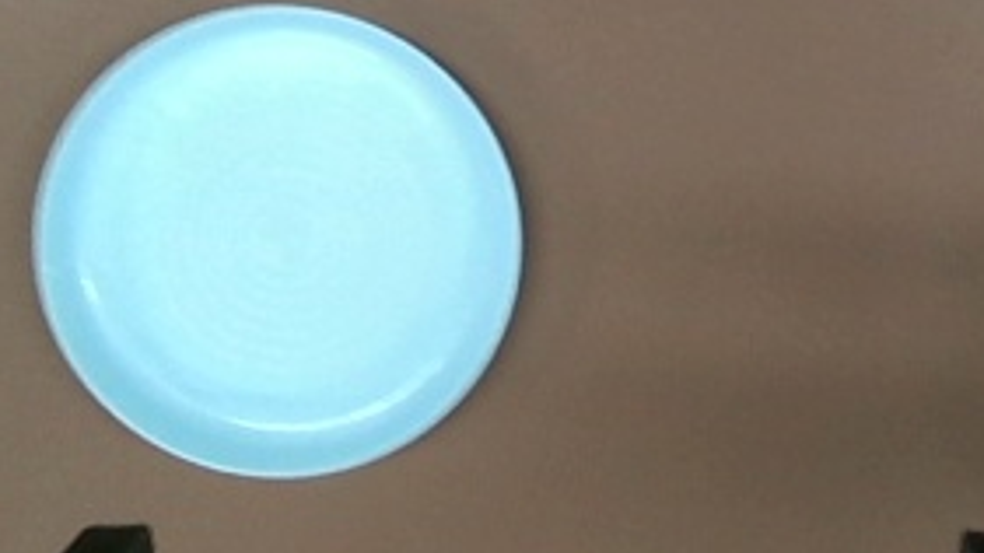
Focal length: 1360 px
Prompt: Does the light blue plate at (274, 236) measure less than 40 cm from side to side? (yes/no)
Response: Yes

